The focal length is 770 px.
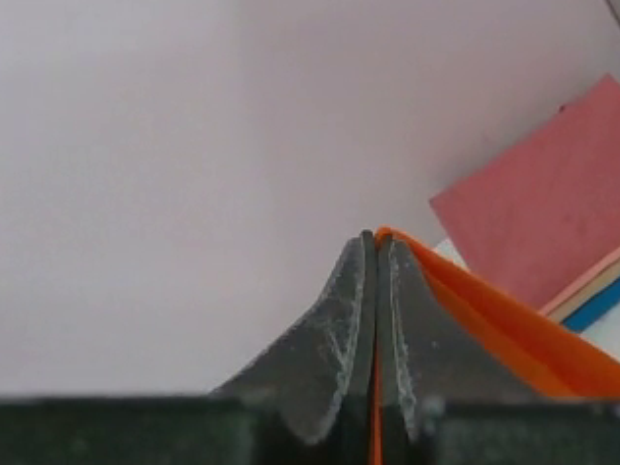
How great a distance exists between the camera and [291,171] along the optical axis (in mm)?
877

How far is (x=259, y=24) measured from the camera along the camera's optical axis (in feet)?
2.53

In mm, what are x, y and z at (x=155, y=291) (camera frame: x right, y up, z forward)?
(-179, -67, 937)

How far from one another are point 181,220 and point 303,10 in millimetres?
277

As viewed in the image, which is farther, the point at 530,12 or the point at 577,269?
the point at 530,12

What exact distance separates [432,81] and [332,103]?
0.382 ft

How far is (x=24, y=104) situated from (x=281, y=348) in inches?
29.52

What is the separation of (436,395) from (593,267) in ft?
2.28

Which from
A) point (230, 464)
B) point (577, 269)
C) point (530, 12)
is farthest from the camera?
point (530, 12)

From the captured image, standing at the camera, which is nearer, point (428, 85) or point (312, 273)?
point (428, 85)

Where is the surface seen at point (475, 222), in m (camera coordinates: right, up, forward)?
(0.184, 0.011, 0.841)

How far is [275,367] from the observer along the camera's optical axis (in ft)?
0.29

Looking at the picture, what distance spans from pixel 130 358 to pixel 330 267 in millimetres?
268

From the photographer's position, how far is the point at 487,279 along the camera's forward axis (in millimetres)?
786

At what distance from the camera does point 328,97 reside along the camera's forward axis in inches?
32.79

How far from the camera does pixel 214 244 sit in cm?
91.4

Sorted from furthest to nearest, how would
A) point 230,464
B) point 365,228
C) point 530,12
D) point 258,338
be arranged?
point 258,338
point 365,228
point 530,12
point 230,464

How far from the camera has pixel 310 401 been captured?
77mm

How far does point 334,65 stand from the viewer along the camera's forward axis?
31.99 inches

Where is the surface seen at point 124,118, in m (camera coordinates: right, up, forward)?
(-0.190, 0.119, 0.804)

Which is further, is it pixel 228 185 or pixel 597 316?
pixel 228 185

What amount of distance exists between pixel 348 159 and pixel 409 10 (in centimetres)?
18.7

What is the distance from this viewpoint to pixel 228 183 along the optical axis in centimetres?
87.0
